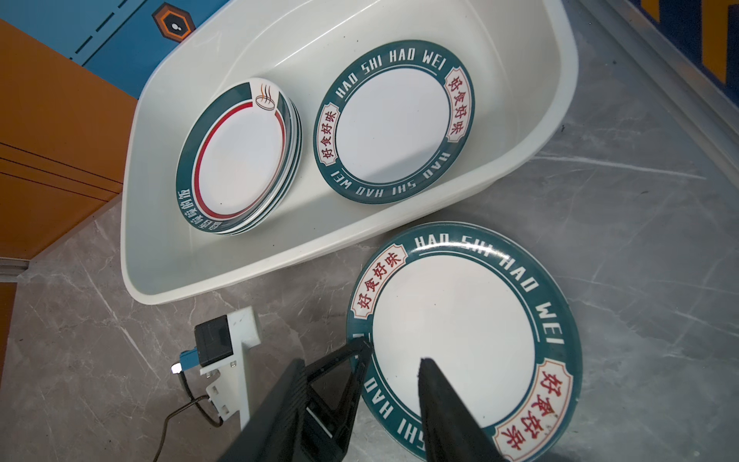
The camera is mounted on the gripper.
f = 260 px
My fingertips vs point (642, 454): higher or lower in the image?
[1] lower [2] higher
[2] higher
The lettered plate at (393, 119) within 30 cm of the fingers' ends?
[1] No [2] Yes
[2] Yes
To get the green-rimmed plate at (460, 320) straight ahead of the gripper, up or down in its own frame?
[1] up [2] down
[2] down
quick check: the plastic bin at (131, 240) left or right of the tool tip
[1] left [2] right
[1] left
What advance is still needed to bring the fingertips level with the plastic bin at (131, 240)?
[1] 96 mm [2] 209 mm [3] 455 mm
[2] 209 mm
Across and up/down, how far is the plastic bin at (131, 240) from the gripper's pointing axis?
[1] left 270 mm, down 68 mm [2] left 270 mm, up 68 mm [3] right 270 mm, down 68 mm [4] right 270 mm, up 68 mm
[1] left 270 mm, down 68 mm
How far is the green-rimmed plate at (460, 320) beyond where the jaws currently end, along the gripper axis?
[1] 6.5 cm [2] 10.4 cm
[2] 10.4 cm
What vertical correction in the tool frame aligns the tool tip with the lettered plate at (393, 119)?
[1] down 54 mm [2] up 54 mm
[2] up 54 mm
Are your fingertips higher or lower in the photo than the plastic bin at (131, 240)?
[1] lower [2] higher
[1] lower
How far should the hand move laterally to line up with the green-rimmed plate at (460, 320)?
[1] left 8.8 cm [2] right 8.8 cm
[2] right 8.8 cm
